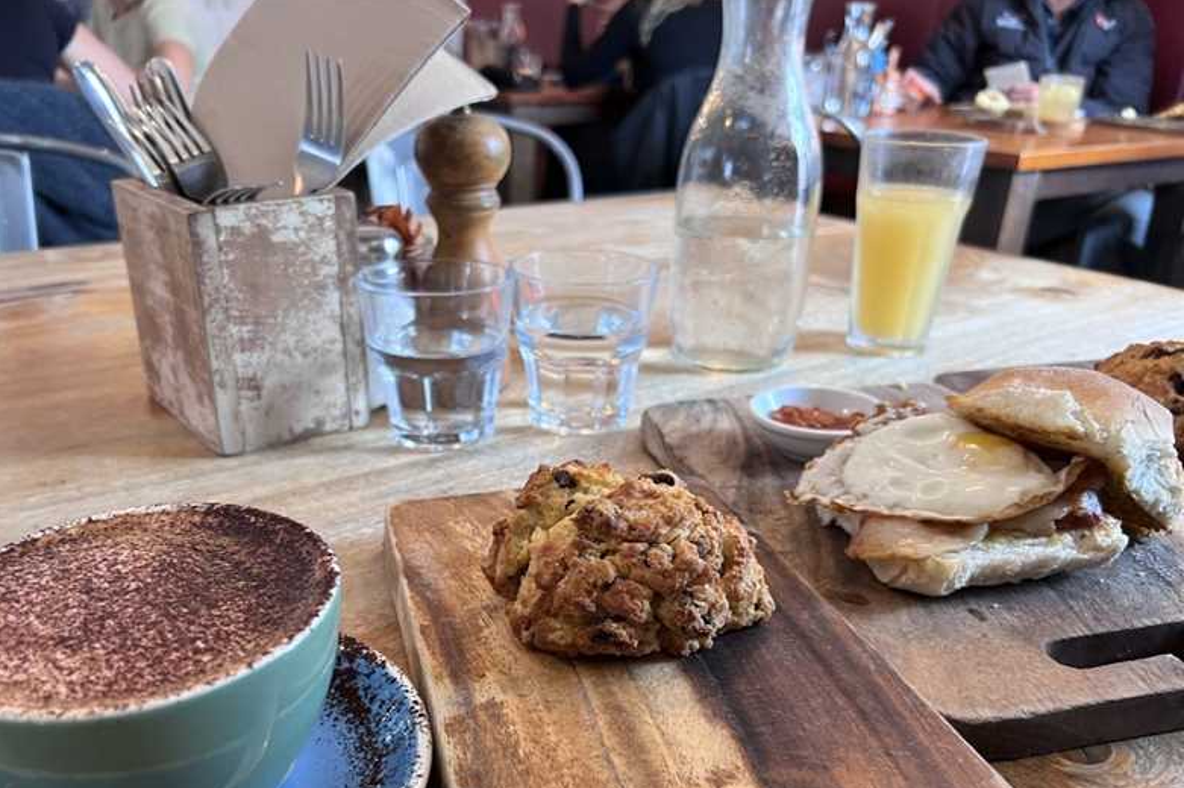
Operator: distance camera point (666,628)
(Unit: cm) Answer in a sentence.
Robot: From where the picture was taken, point (666,628) is about 44.9 cm away.
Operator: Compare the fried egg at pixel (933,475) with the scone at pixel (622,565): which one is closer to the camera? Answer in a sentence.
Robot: Of the fried egg at pixel (933,475) and the scone at pixel (622,565), the lower depth value goes to the scone.
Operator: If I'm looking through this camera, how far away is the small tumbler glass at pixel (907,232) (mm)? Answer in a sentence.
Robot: The z-distance from the camera to the small tumbler glass at pixel (907,232) is 765 mm.
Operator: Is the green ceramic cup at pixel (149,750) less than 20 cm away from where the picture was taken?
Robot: nope
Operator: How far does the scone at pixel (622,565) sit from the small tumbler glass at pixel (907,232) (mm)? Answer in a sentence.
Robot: A string stretched from the small tumbler glass at pixel (907,232) to the scone at pixel (622,565) would measure 390 mm.
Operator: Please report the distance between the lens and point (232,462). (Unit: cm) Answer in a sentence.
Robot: From where the picture was taken, point (232,462) is about 62.4 cm away.
